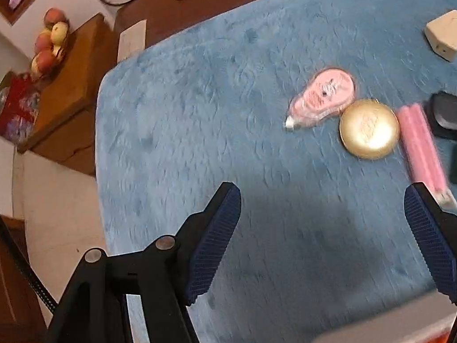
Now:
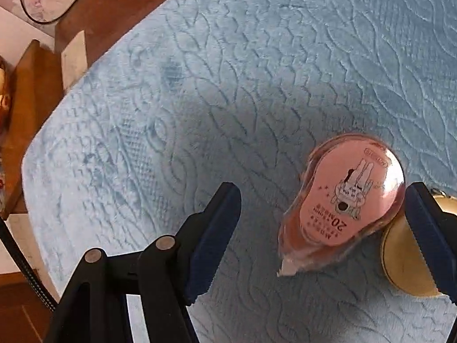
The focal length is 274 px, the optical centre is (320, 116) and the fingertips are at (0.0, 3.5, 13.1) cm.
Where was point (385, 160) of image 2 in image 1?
[348, 78]
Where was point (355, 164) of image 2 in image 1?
[334, 77]
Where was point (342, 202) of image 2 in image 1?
[324, 92]
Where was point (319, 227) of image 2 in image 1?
[312, 101]
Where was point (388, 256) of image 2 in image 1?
[343, 124]
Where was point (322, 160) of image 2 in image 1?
[319, 74]
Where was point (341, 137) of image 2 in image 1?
[330, 70]
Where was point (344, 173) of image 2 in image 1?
[328, 80]
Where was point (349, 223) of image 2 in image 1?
[325, 102]
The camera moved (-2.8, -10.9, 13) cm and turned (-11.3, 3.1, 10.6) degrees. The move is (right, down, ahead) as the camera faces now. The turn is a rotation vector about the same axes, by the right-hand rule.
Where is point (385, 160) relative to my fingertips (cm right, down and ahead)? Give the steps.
Same point in image 1: (348, 78)
Lens distortion: small
Corrected for the turn = (348, 78) rotated by (11.3, -3.1, -10.6) degrees = (321, 18)
Disparity in y = 18 - 160 = -142 px
Pixels from centre = 18 - 116 = -98 px
Depth = (focal length · move down - pixels from centre · move ahead) / disparity = (274 · (-10.9) - (-98) · 13) / (-142) = (-2986.6 - (-1274)) / (-142) = -1712.6 / (-142) = 12.1 cm
Right of the camera = (x - centre x) · depth / focal length = (385 - 320) · 12.1 / 274 = 2.9 cm
Down from the camera = (y - centre y) · depth / focal length = (160 - 116) · 12.1 / 274 = 1.9 cm
From the fingertips = (right, down, depth) - fingertips = (2.9, 1.9, 12.1) - (0.0, 3.5, 13.1) = (2.9, -1.6, -1.0) cm
Between the fingers? maybe
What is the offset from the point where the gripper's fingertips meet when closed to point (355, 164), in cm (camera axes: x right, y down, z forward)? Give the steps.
Same point in image 1: (334, 77)
Lens distortion: small
Corrected for the turn = (334, 77) rotated by (11.3, -3.1, -10.6) degrees = (307, 19)
Disparity in y = 19 - 164 = -145 px
Pixels from centre = 19 - 116 = -97 px
Depth = (focal length · move down - pixels from centre · move ahead) / disparity = (274 · (-10.9) - (-97) · 13) / (-145) = (-2986.6 - (-1261)) / (-145) = -1725.6 / (-145) = 11.9 cm
Right of the camera = (x - centre x) · depth / focal length = (355 - 320) · 11.9 / 274 = 1.5 cm
Down from the camera = (y - centre y) · depth / focal length = (164 - 116) · 11.9 / 274 = 2.1 cm
From the fingertips = (right, down, depth) - fingertips = (1.5, 2.1, 11.9) - (0.0, 3.5, 13.1) = (1.5, -1.4, -1.2) cm
Between the fingers? maybe
